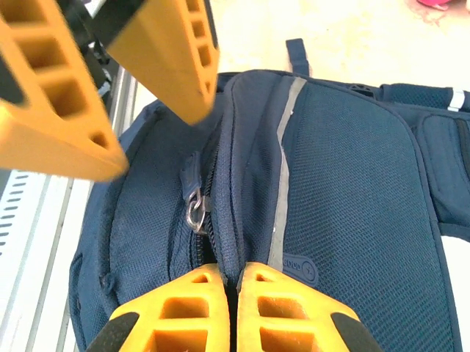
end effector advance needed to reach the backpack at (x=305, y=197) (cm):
7
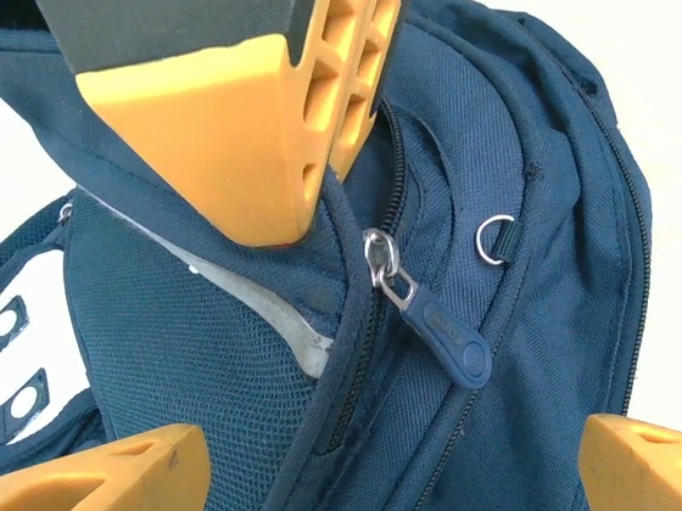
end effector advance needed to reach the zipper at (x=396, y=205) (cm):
5
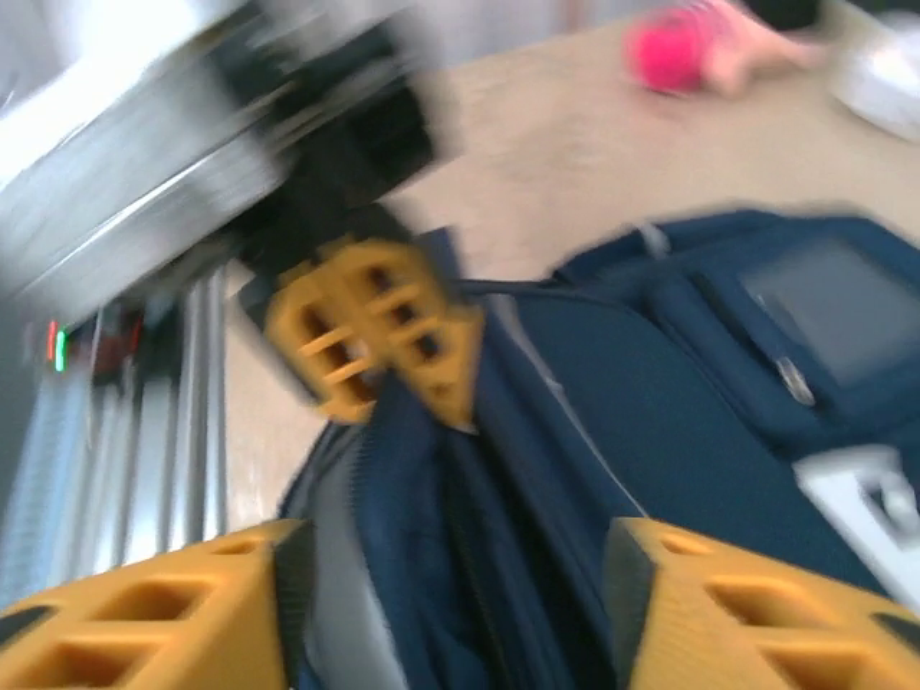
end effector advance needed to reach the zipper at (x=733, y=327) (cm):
23
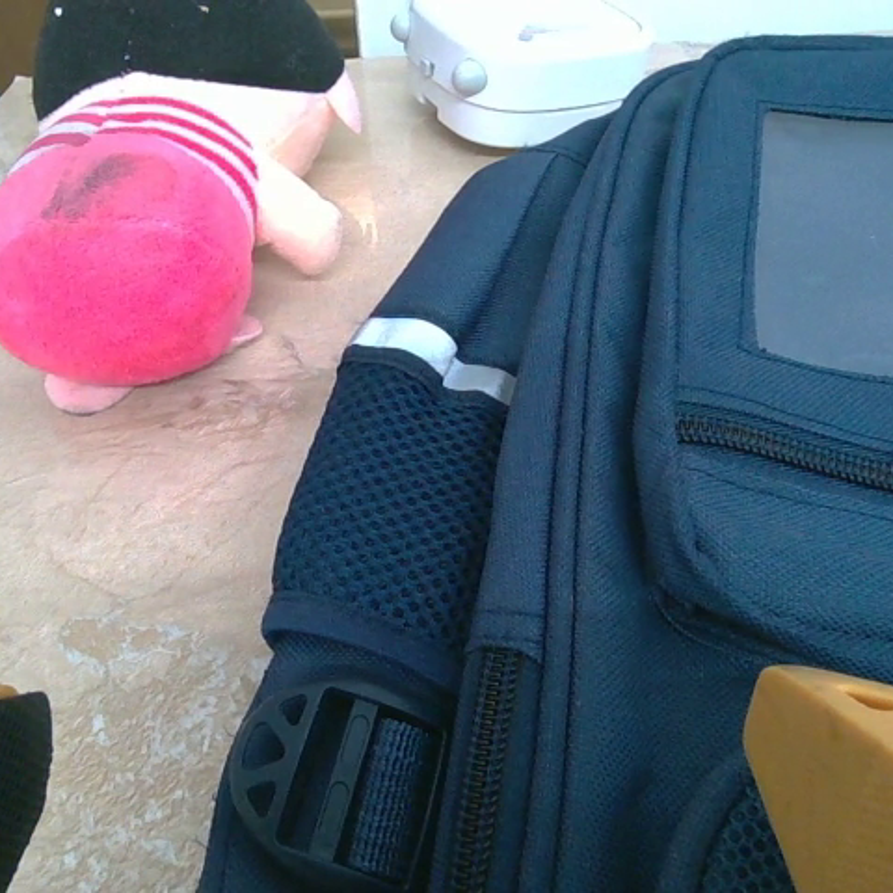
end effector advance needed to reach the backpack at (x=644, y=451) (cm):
5
